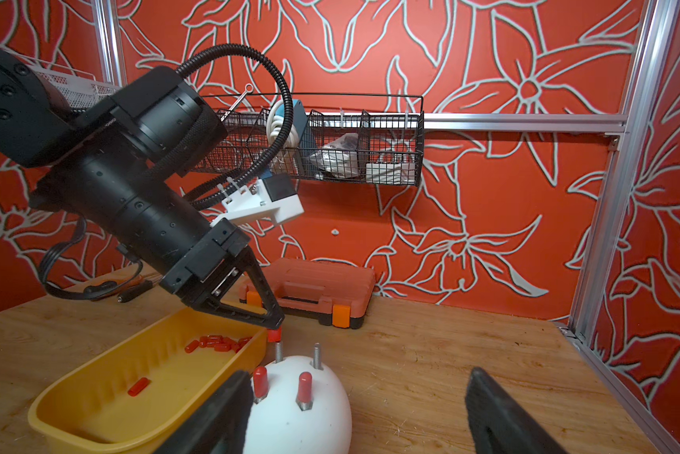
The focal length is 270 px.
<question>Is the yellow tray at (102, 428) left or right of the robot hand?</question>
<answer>Left.</answer>
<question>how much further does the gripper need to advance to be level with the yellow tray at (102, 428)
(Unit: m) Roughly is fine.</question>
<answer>0.12 m.</answer>
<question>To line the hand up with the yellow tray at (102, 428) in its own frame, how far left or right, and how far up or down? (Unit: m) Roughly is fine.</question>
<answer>Left by 0.31 m, down by 0.25 m.</answer>
